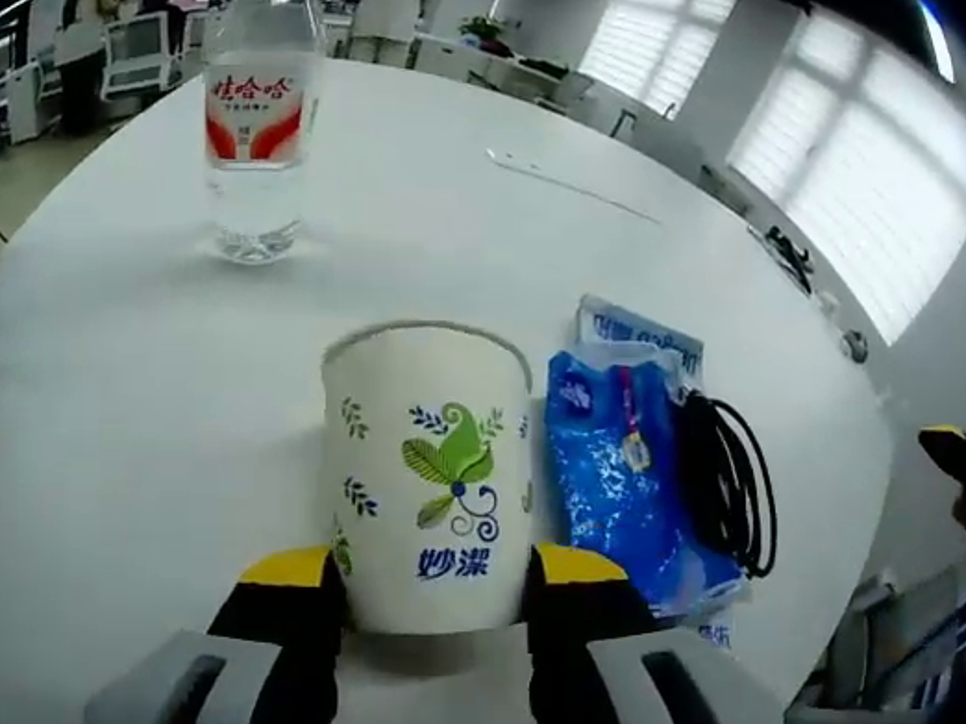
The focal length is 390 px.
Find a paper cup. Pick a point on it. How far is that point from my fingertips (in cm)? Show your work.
Where the fingertips would meet: pixel (426, 528), depth ≈ 12.4 cm
Paper cup: pixel (426, 480), depth ≈ 8.9 cm
Forward = object depth - fingertip depth = 8.9 - 12.4 = -3.5 cm
Right of the fingertips ≈ 0.1 cm
Down from the fingertips ≈ -2.7 cm
Total distance = √(forward² + right² + down²) = √((-3.5)² + 0.1² + (-2.7)²) = 4.4 cm
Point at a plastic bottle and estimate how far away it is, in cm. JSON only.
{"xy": [258, 130], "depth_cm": 13.2}
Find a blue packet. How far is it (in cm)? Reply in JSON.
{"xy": [611, 415], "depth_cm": 17.4}
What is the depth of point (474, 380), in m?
0.103
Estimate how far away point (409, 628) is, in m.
0.076
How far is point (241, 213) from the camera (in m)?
0.166
